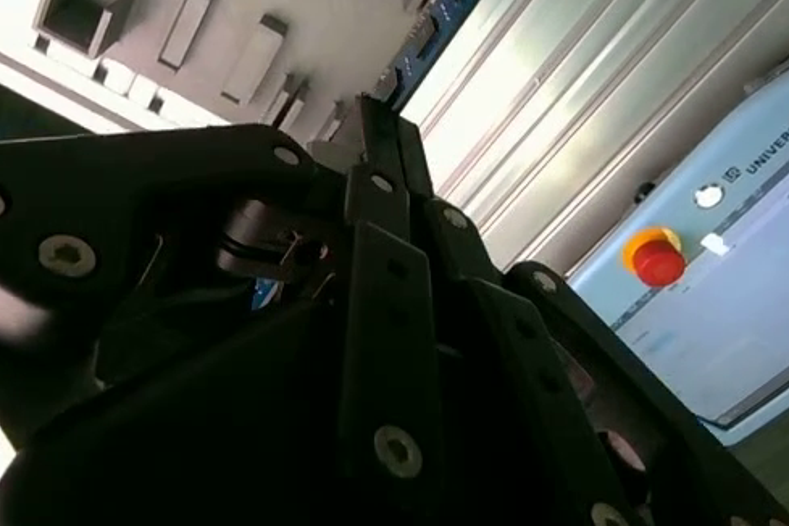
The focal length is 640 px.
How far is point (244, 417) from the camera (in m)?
0.070
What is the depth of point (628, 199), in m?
0.437
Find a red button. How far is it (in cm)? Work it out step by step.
Location: (660, 265)
Edge pixels: (642, 247), (676, 281)
Size in pixels = sqrt((676 - 642)**2 + (281 - 247)**2) = 48 px
Real size ~ 2.9 cm
Depth = focal length * real size / size in pixels = 640 * 2.9 / 48 = 38.7 cm
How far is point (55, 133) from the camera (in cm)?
137.2
